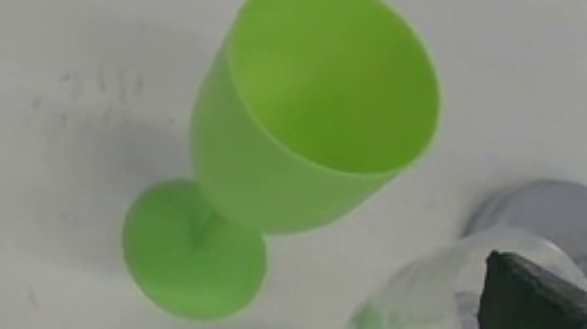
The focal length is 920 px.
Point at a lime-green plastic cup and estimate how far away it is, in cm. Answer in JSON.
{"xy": [315, 108], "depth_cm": 38.6}
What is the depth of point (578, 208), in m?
0.558
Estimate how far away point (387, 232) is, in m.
0.504
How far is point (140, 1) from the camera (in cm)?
52.2
